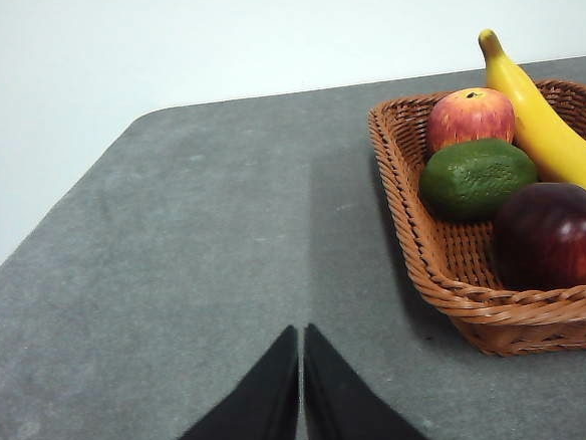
> How far into the scene is the spot at (309, 65), counting from the camera (cm)? No need to be exact. Reply in plain English.
The spot at (309, 65) is at a depth of 69 cm.
> How far are the woven wicker basket @ (411, 202) and the grey worktop @ (205, 248) from each other (cm)? No need to be exact. Reply in plain English.
The woven wicker basket @ (411, 202) and the grey worktop @ (205, 248) are 18 cm apart.
> Which is the more distant of the woven wicker basket @ (411, 202) and the grey worktop @ (205, 248)? Reply in plain English.
Comparing how far the woven wicker basket @ (411, 202) and the grey worktop @ (205, 248) are from the camera, the farther is the grey worktop.
> Depth of the spot at (402, 133) from the viewer (cm)? No need to be exact. Reply in plain English.
The spot at (402, 133) lies at roughly 42 cm from the camera.
> How far is the spot at (412, 301) beyond the spot at (282, 400) as seen from the camera (cm)? No need to be exact. Reply in plain English.
Behind the spot at (282, 400), at a greater camera distance, sits the spot at (412, 301), by 20 cm.
> I'm trying to figure out how much farther back the spot at (60, 348) is than the spot at (488, 373). Any idea (cm)? No need to be exact. Reply in plain English.
The spot at (60, 348) is farther from the camera than the spot at (488, 373) by 6 cm.
